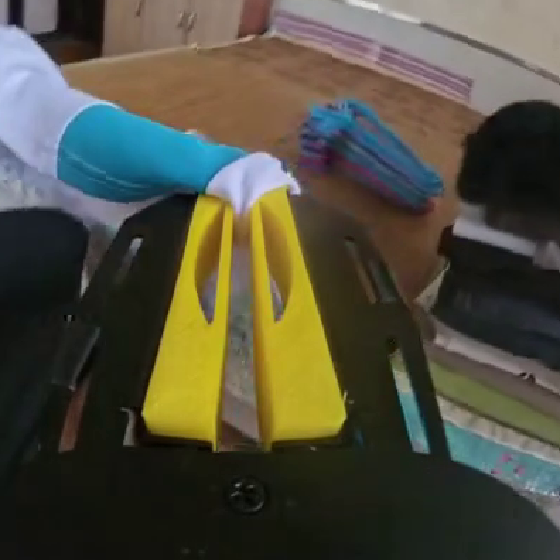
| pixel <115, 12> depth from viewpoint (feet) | 7.2 |
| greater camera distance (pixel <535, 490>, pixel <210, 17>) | pixel <210, 17> |
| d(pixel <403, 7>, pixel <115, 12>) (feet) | 6.5 |
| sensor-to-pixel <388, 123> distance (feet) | 4.5 |
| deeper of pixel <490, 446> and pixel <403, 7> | pixel <403, 7> |
